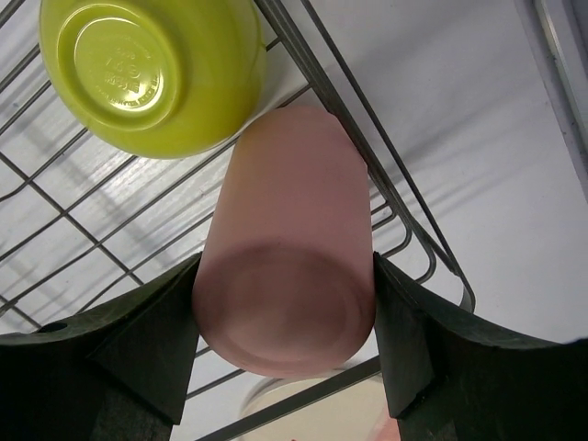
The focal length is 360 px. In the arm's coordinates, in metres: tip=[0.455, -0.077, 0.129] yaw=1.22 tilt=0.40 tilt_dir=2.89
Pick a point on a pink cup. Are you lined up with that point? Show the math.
Pink cup: at (285, 303)
Spot straight below the gripper: (288, 263)
Gap right in the image ≈ 0.002 m
Gap up in the image ≈ 0.007 m, ignoring height (the point only appears below the landing spot because of the viewpoint)
Image right, in the arm's axes = (cos(yaw), sin(yaw)) = (cos(1.22), sin(1.22)) = (0.344, 0.939)
Image up, in the arm's axes = (-sin(yaw), cos(yaw)) = (-0.939, 0.344)
Move = gap right × image right + gap up × image up = 0.002 × (0.344, 0.939) + 0.007 × (-0.939, 0.344) = (-0.006, 0.004) m
Goal = tip + move = (0.455, -0.077) + (-0.006, 0.004) = (0.449, -0.073) m
Distance to move = √((-0.006)² + 0.004²) = 0.007 m
Lined up (within 0.02 m)? 0.007 < 0.02, so yes
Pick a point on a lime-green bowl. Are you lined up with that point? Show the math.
Lime-green bowl: at (162, 77)
Spot straight below the gripper: (288, 263)
Gap right in the image ≈ -0.054 m
Gap up in the image ≈ 0.070 m
Image right, in the arm's axes = (cos(yaw), sin(yaw)) = (cos(1.22), sin(1.22)) = (0.344, 0.939)
Image up, in the arm's axes = (-sin(yaw), cos(yaw)) = (-0.939, 0.344)
Move = gap right × image right + gap up × image up = -0.054 × (0.344, 0.939) + 0.070 × (-0.939, 0.344) = (-0.084, -0.027) m
Goal = tip + move = (0.455, -0.077) + (-0.084, -0.027) = (0.371, -0.104) m
Distance to move = √((-0.084)² + (-0.027)²) = 0.088 m
Lined up (within 0.02 m)? 0.088 ≥ 0.02, so no
